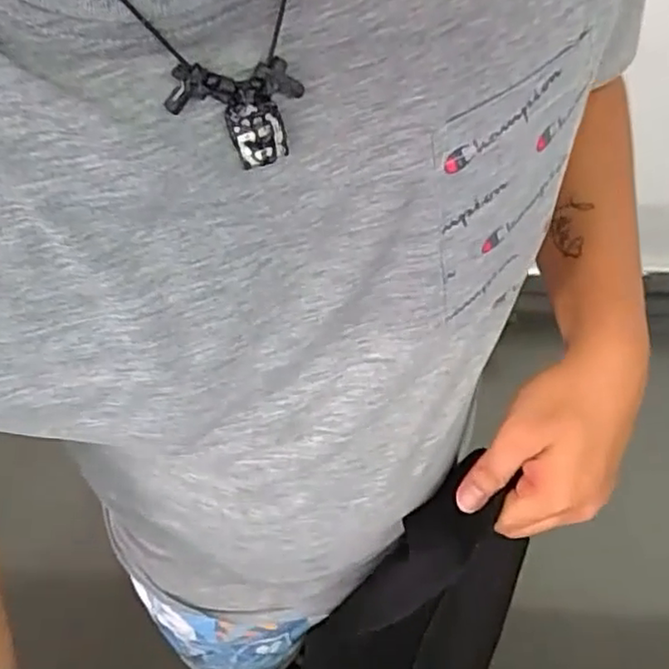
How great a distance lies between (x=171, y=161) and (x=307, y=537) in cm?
25.5

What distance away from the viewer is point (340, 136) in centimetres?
23.2

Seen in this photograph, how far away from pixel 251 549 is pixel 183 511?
0.154 ft

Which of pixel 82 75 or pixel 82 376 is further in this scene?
pixel 82 376

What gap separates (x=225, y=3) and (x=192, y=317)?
105 millimetres

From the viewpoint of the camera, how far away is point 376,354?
304mm

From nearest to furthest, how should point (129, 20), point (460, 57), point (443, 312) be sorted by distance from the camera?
point (129, 20) → point (460, 57) → point (443, 312)

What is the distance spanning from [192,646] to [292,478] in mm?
368

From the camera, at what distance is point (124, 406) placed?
0.266m

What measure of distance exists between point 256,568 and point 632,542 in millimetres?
2008

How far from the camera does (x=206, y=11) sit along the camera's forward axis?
0.193 m

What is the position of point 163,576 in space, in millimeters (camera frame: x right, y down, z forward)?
(-142, 200, 546)

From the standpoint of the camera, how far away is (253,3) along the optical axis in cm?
19.6

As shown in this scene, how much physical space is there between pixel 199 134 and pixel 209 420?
12.2 centimetres

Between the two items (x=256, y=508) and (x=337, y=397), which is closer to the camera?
(x=337, y=397)

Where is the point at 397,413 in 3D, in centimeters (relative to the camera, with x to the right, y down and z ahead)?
(3.2, 4.0, 33.3)

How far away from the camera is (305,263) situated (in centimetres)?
25.5

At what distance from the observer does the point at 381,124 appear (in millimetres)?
235

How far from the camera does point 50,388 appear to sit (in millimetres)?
251

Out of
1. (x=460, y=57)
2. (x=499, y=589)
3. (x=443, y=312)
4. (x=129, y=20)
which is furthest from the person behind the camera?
(x=499, y=589)

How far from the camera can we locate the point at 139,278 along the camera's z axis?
22.5 cm

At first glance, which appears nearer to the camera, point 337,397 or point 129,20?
point 129,20

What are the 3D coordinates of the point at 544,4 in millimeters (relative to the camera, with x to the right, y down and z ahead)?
(77, -121, 241)
